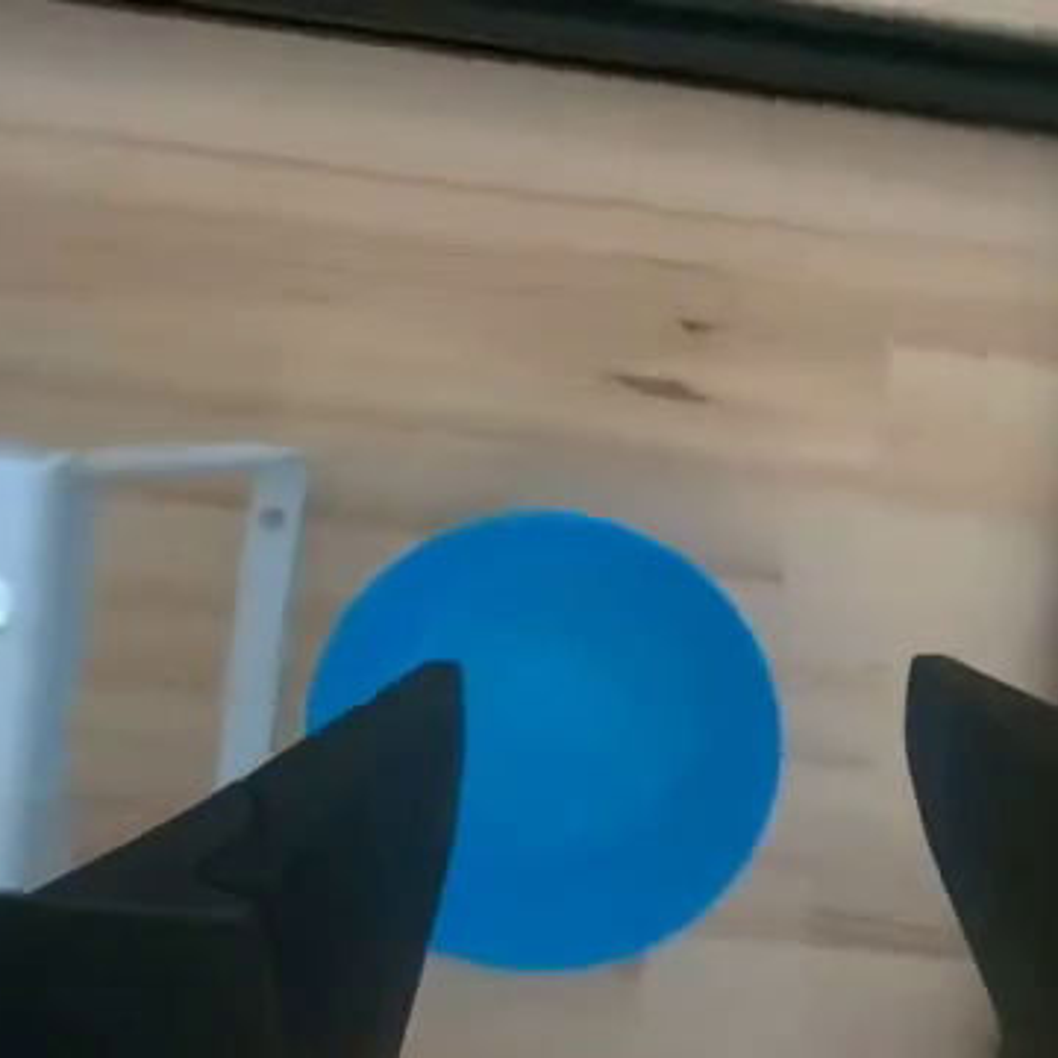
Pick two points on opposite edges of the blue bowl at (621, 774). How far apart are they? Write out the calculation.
True size ≈ 12.1 cm
Edges: (447, 533), (672, 929)
Size in pixels = √((672 - 447)² + (929 - 533)²) = 455 px
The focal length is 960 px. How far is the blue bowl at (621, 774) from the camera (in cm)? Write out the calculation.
Depth = focal length · true size / size in pixels = 960 · 12.1 / 455 = 25.5 cm
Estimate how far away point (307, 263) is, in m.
0.27
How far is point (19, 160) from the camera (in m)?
0.27
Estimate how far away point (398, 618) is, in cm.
26.1
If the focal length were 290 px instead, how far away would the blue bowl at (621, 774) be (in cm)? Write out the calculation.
Depth = focal length · true size / size in pixels = 290 · 12.1 / 455 = 7.7 cm
